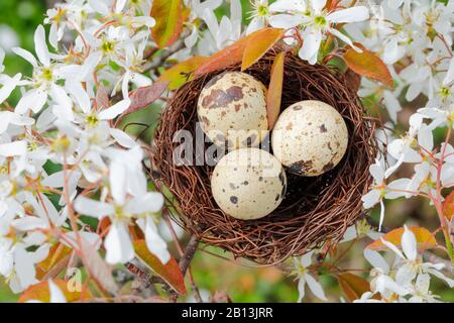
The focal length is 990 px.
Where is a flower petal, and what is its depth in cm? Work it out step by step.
Pixel: (118, 244)
Edges: (117, 221), (119, 262)
Apparent size = sqrt((119 - 117)^2 + (262 - 221)^2) = 41 px
Real size ≈ 1.2 cm
Depth = focal length * real size / apparent size = 990 * 1.2 / 41 = 29.0 cm
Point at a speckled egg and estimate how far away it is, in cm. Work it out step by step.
Pixel: (310, 138)
Edges: (276, 157), (343, 119)
Apparent size = sqrt((343 - 276)^2 + (157 - 119)^2) = 77 px
Real size ≈ 2.9 cm
Depth = focal length * real size / apparent size = 990 * 2.9 / 77 = 37.3 cm
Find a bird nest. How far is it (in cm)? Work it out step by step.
Pixel: (302, 198)
Edges: (173, 194), (376, 147)
Apparent size = sqrt((376 - 173)^2 + (194 - 147)^2) = 208 px
Real size ≈ 8.1 cm
Depth = focal length * real size / apparent size = 990 * 8.1 / 208 = 38.6 cm
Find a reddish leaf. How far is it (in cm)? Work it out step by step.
Pixel: (275, 90)
Edges: (270, 129), (279, 52)
Apparent size = sqrt((279 - 270)^2 + (129 - 52)^2) = 78 px
Real size ≈ 3.0 cm
Depth = focal length * real size / apparent size = 990 * 3.0 / 78 = 38.1 cm
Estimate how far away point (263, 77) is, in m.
0.403
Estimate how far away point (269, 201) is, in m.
0.375
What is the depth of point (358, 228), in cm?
39.9
